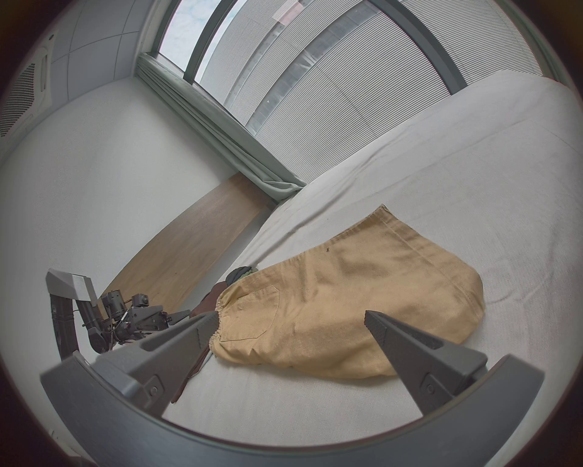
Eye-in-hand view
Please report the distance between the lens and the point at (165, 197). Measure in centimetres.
90.1cm

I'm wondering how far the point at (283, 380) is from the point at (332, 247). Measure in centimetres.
23.9cm

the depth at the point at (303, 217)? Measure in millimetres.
629mm

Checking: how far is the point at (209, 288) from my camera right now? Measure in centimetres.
88.8cm

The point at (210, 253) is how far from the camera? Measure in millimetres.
950mm

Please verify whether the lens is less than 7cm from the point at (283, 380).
no

